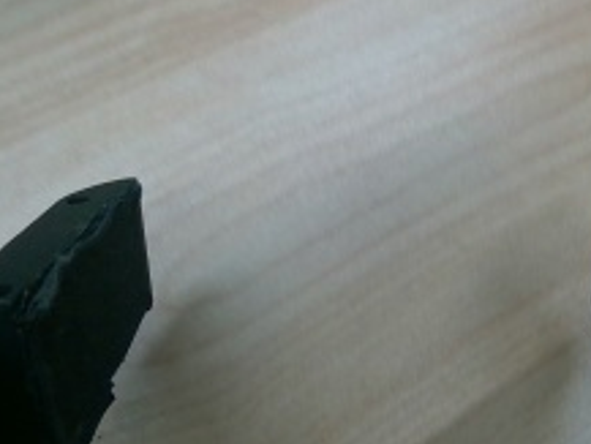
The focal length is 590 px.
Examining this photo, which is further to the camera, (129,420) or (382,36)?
(382,36)

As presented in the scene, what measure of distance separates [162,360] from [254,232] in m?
0.031

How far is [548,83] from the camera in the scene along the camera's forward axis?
0.134 metres

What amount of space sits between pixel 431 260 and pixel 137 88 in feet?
0.250

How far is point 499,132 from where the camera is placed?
0.423 ft

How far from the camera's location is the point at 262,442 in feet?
0.348

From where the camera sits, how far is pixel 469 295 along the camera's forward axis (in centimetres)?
11.5

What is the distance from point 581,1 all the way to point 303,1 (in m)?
0.069

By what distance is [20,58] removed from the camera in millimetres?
141

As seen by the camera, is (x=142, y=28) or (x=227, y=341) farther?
(x=142, y=28)

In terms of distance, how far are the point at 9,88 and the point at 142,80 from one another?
3.0 centimetres

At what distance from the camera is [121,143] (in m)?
0.131

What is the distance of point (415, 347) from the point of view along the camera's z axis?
0.112 meters

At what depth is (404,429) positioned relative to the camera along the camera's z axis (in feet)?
0.348

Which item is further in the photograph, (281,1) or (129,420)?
(281,1)

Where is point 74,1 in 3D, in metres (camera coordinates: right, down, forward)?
(-0.053, -0.054, 0.148)

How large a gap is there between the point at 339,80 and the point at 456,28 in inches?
1.28

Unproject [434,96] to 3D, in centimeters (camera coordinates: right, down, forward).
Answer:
(3.2, -2.9, 13.4)

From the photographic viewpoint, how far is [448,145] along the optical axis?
128 mm

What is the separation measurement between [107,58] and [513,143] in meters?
0.095

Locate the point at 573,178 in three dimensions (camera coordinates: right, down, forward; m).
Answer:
(0.060, -0.009, 0.124)
